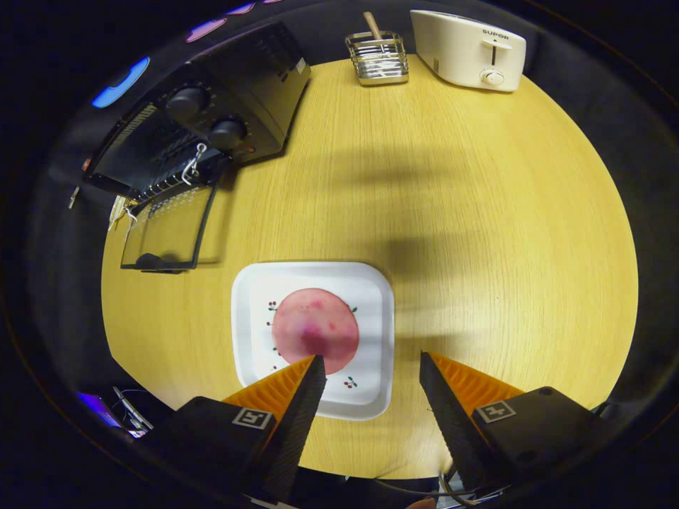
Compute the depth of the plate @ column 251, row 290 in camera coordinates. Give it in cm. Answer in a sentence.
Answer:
The range from the camera to the plate @ column 251, row 290 is 22.2 cm.
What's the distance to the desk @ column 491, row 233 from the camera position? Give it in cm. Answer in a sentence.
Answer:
The distance from the camera to the desk @ column 491, row 233 is 16.4 cm.
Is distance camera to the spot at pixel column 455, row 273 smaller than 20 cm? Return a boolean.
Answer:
true
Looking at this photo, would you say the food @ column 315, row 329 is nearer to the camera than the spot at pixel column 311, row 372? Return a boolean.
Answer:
false
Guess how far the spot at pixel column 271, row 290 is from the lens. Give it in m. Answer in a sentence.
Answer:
In camera coordinates, the spot at pixel column 271, row 290 has a depth of 0.215 m.
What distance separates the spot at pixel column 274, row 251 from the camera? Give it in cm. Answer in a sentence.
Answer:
The distance between the lens and the spot at pixel column 274, row 251 is 22.2 cm.
